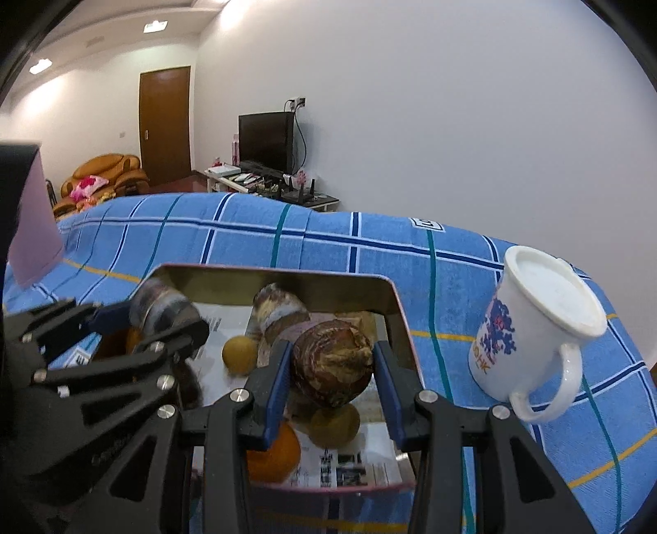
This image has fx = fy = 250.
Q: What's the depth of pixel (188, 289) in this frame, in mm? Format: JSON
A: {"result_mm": 201}
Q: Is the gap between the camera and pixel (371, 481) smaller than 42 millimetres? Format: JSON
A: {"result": false}
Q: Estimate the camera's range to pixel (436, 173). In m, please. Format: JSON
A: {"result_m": 1.002}
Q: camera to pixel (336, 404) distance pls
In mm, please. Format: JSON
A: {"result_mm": 103}
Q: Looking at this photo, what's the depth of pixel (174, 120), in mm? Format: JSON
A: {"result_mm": 2956}
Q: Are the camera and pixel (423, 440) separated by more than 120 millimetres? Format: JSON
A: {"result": false}
